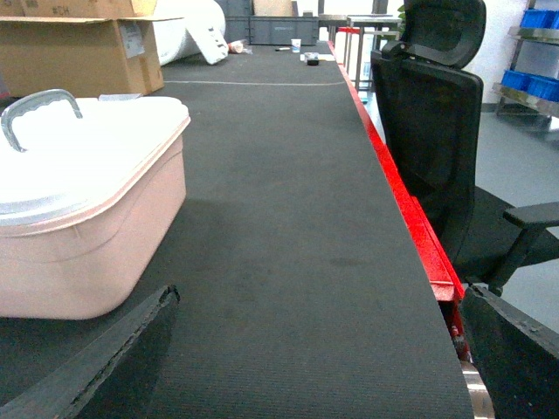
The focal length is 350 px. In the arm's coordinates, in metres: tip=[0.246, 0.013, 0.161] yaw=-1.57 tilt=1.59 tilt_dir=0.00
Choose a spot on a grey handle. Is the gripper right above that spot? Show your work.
Grey handle: at (31, 102)
Spot straight below the gripper: below the picture
Offset right in the picture ≈ -0.280 m
Offset up in the picture ≈ 0.295 m
Picture right, in the arm's axes = (cos(yaw), sin(yaw)) = (cos(-1.57), sin(-1.57)) = (0.001, -1.000)
Picture up, in the arm's axes = (-sin(yaw), cos(yaw)) = (1.000, 0.001)
Move = offset right × picture right + offset up × picture up = -0.280 × (0.001, -1.000) + 0.295 × (1.000, 0.001) = (0.295, 0.280) m
New position = tip + move = (0.246, 0.013) + (0.295, 0.280) = (0.541, 0.293) m
Distance to move = √(0.295² + 0.280²) = 0.407 m
Lined up (within 0.02 m)? 0.407 ≥ 0.02, so no
